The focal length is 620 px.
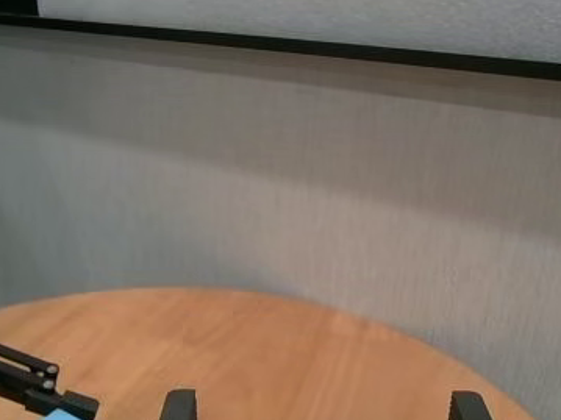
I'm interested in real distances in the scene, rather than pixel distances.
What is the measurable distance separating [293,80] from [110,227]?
0.319 meters

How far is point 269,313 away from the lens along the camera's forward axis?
58.8 centimetres

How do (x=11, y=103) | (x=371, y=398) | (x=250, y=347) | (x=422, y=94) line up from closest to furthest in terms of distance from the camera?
(x=371, y=398)
(x=422, y=94)
(x=250, y=347)
(x=11, y=103)

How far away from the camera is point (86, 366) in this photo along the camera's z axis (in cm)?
49.7

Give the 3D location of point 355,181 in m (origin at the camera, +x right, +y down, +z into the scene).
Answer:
(0.067, -0.024, 0.549)

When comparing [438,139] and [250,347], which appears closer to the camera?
[438,139]

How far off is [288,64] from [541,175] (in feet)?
0.762

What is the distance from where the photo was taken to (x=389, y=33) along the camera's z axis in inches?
18.72

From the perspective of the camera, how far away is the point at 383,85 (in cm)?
51.1

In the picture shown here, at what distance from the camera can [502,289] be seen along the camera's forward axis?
0.503 meters

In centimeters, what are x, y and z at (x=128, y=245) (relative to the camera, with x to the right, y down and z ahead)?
(-18.1, 4.4, 73.8)

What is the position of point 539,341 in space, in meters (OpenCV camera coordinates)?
(0.213, 0.108, 0.498)

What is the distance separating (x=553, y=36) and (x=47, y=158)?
0.593 m

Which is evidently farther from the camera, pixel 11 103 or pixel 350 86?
pixel 11 103

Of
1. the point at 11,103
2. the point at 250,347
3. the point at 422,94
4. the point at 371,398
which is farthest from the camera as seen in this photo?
the point at 11,103

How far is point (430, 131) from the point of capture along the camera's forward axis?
1.640 ft

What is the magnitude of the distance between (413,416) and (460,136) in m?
0.218

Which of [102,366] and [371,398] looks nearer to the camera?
[371,398]

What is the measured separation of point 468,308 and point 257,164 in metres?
0.237

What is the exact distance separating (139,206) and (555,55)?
462mm

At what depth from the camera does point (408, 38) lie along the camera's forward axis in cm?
46.8

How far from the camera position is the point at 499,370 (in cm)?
52.5

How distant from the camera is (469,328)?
0.530 metres
